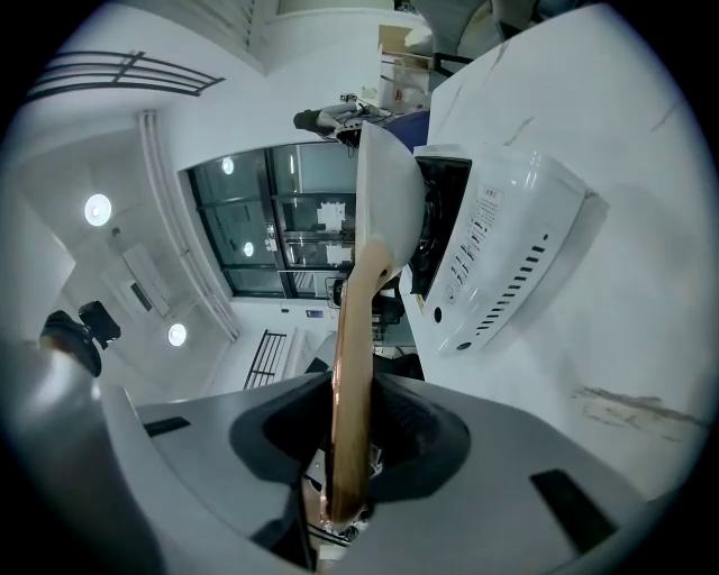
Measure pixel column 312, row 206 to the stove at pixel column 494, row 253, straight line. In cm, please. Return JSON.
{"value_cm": 329}

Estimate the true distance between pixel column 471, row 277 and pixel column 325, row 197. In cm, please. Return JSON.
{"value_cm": 317}

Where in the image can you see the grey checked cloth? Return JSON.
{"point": null}

